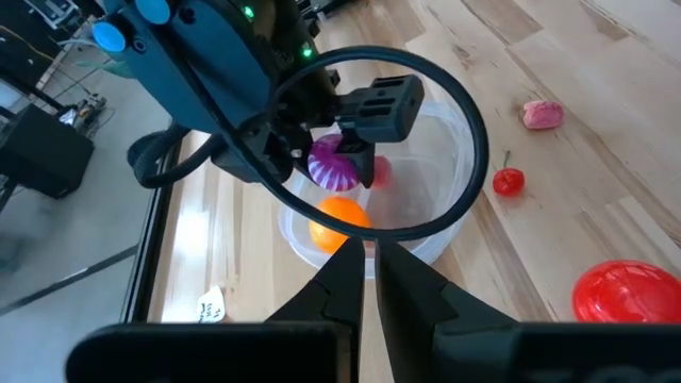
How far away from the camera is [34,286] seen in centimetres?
243.6

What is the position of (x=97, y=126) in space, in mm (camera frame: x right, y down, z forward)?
(-2624, -734, 3642)

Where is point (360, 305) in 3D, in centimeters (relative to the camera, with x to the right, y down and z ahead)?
(0.3, 2.1, 6.6)

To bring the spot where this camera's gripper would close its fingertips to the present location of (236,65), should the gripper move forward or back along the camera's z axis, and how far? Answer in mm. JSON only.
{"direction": "forward", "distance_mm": 57}

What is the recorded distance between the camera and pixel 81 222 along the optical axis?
2.627 m

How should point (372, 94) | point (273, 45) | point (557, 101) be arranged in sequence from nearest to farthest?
1. point (273, 45)
2. point (372, 94)
3. point (557, 101)

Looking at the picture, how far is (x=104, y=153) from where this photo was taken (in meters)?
3.147

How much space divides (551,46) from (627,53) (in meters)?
0.063

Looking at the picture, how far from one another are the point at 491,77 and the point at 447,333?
35.7cm

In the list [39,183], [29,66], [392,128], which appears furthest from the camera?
[29,66]

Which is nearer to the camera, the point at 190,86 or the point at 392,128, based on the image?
the point at 190,86

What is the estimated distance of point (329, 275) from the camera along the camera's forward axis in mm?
78

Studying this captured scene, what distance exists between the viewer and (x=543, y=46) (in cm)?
34.3

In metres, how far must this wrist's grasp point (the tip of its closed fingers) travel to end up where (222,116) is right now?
0.121

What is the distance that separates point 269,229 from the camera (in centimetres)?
38.4

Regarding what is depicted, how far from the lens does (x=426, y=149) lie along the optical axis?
0.341 meters

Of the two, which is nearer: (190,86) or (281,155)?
(190,86)

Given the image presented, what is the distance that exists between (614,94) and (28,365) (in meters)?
2.860

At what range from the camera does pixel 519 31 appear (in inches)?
14.49

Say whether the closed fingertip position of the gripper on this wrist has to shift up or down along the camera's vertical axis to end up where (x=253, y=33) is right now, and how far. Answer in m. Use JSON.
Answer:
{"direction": "up", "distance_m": 0.094}

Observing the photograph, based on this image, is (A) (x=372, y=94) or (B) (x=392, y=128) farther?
(A) (x=372, y=94)

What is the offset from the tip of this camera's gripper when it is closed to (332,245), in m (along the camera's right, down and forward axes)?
(-0.019, 0.024, 0.186)

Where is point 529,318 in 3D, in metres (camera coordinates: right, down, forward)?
(0.124, 0.082, 0.227)

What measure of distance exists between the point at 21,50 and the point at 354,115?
4.750m

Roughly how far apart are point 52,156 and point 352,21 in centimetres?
340.0

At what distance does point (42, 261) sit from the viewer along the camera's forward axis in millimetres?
2595

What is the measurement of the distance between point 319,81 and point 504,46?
0.266 meters
